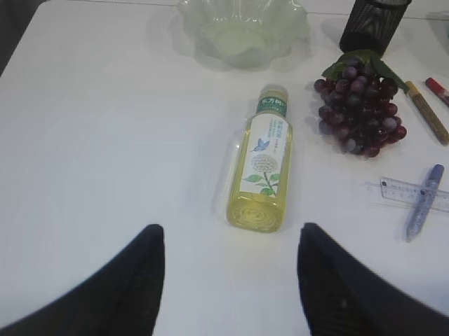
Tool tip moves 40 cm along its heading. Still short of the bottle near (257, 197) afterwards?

No

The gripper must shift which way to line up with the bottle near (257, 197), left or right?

Right

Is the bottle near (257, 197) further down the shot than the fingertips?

No

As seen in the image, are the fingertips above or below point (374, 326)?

Above

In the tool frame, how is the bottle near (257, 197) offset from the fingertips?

Right 2.9 cm, down 8.7 cm, forward 20.2 cm

